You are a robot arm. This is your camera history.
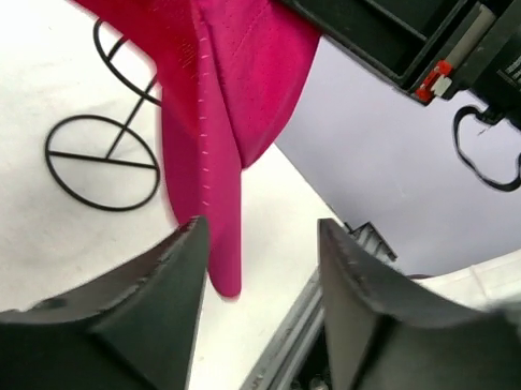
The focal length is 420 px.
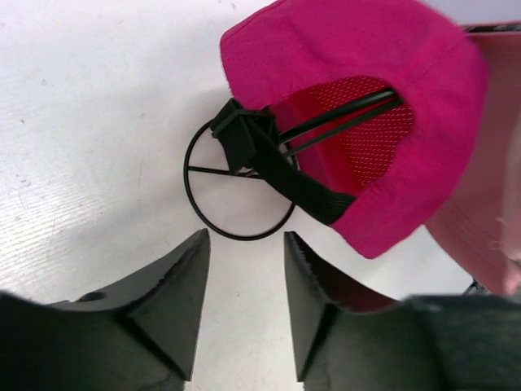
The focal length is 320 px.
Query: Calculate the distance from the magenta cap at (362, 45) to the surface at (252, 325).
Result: Roughly 297 millimetres.
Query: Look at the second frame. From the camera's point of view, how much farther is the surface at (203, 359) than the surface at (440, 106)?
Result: Roughly 187 millimetres.
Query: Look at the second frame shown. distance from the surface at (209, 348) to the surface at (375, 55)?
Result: Roughly 301 millimetres.
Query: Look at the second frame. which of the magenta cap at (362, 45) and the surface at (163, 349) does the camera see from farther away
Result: The magenta cap at (362, 45).
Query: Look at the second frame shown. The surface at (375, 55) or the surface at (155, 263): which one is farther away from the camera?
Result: The surface at (375, 55).
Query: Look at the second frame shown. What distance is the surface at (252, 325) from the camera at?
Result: Roughly 349 millimetres.
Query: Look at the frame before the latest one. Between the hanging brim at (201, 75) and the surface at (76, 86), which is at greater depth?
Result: The surface at (76, 86).
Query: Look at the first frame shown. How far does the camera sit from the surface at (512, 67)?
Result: Roughly 199 millimetres.
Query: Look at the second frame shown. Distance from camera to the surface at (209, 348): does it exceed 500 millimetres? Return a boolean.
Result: False
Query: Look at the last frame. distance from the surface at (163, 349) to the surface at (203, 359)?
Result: Roughly 272 millimetres.
